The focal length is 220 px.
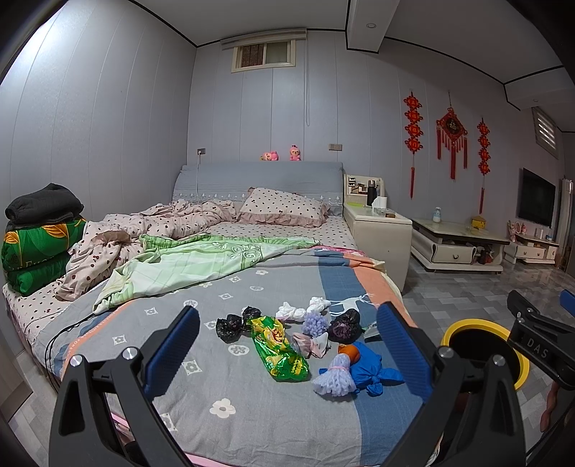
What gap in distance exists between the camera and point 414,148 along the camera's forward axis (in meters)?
2.21

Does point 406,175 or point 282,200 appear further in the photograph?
point 406,175

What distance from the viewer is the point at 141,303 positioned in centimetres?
56.1

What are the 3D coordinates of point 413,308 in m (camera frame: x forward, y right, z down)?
(1.405, 0.930, 0.468)

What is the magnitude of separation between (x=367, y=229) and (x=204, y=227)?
1258 mm

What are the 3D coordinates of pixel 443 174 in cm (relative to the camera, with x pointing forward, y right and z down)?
(222.6, 201.3, -91.5)

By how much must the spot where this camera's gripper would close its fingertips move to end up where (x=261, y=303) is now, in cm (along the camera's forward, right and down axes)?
(51.3, -7.7, 14.0)

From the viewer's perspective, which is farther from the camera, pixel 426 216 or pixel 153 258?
pixel 426 216

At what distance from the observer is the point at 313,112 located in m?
2.30

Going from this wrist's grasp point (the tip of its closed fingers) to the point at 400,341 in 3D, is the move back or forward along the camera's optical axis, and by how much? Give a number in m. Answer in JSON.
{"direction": "back", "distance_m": 0.044}

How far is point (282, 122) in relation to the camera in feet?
7.83

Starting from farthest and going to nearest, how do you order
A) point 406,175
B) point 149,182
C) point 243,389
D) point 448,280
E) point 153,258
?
point 406,175 > point 149,182 > point 448,280 > point 153,258 > point 243,389

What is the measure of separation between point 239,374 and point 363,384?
22.8 centimetres

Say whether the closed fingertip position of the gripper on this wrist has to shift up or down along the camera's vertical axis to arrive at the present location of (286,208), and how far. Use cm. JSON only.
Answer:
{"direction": "up", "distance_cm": 35.1}

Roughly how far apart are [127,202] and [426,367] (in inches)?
92.62

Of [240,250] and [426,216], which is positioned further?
[426,216]

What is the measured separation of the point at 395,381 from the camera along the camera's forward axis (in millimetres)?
306

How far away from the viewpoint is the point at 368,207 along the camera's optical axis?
2047mm

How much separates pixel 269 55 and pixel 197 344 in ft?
10.61

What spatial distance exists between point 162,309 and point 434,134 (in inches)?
124.06

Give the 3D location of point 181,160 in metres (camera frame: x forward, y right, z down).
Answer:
(2.572, -1.422, -1.134)

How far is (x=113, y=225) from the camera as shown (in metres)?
1.00

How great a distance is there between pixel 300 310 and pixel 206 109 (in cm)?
298.2

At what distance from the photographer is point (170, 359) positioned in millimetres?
77

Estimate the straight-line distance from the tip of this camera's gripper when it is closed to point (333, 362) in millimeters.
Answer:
274

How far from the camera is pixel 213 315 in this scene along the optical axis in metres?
0.57

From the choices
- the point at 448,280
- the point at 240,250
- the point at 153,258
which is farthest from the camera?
the point at 448,280
